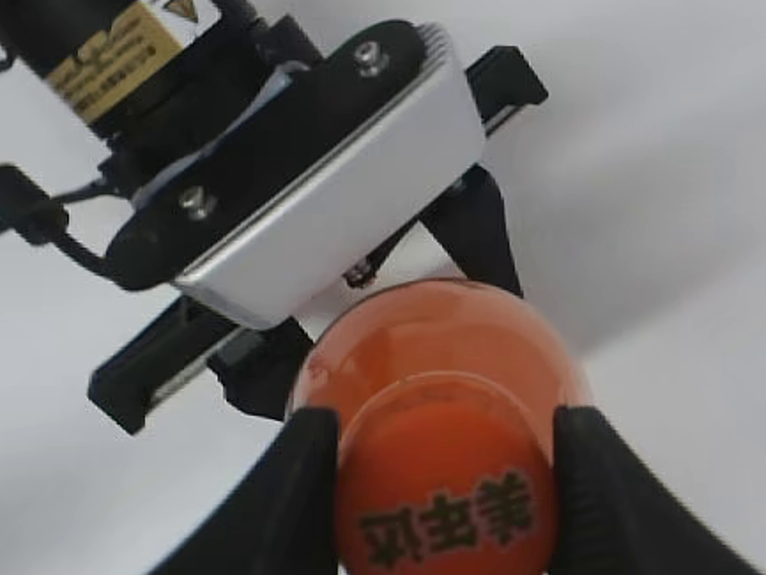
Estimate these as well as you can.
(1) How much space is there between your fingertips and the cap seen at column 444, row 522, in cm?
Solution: 1.7 cm
